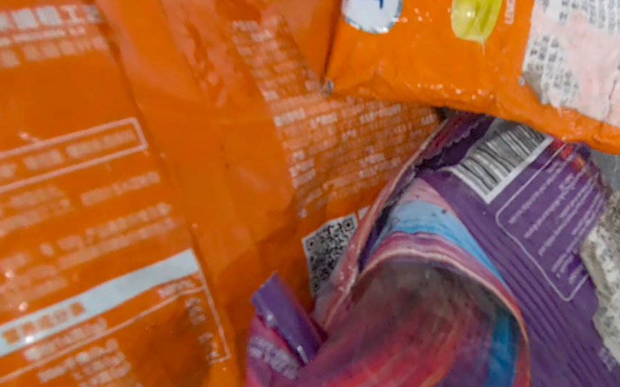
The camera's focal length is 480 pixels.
nearest pick (the purple packet at [444, 357], the spot at pixel [485, 32]) - the purple packet at [444, 357]
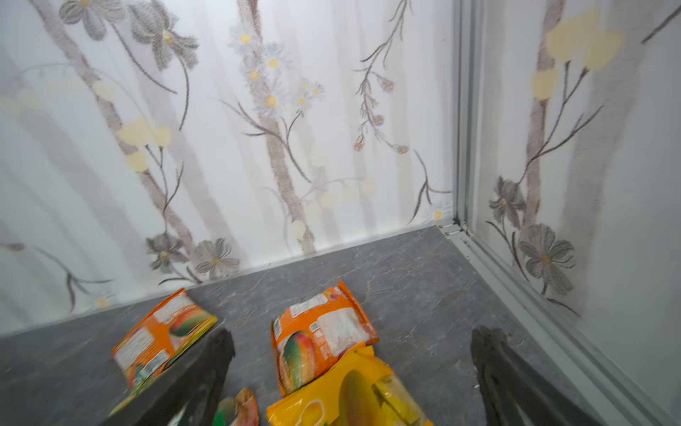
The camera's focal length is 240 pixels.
nearest pick (the orange packet at [324, 332], the yellow packet at [354, 394]) - the yellow packet
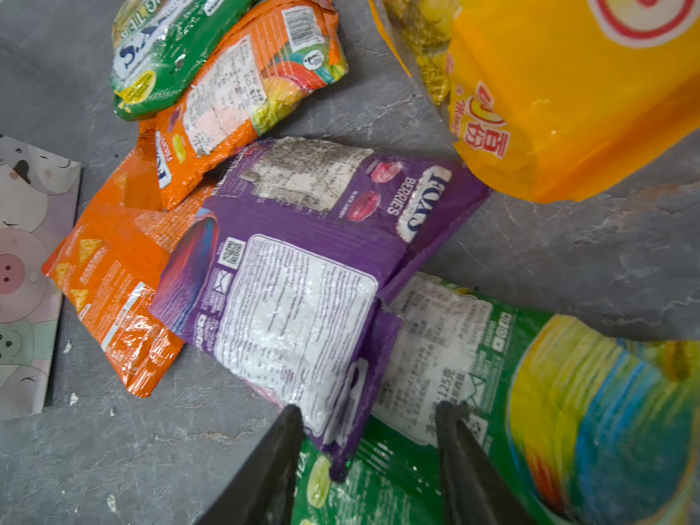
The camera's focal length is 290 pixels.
nearest pick (the green packet at [572, 386], the purple packet at [298, 272]) - the green packet
